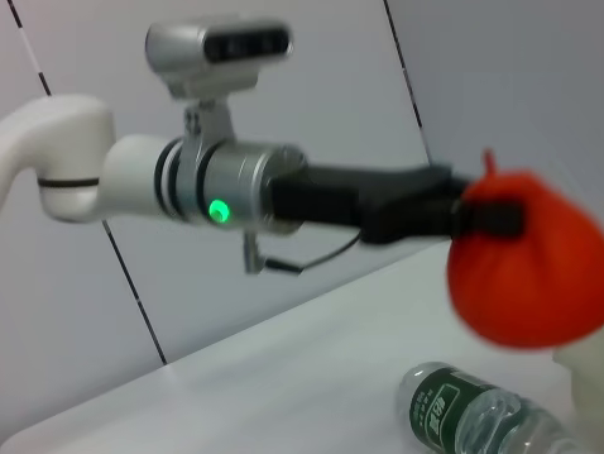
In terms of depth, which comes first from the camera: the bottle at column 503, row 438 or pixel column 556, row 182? the bottle at column 503, row 438
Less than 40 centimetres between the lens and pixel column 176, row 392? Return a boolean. false
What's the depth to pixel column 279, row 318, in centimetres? 92.4 centimetres
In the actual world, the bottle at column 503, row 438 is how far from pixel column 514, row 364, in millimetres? 187 millimetres
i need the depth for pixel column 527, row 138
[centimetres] 76.8 centimetres
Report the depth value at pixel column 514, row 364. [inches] 24.9 inches
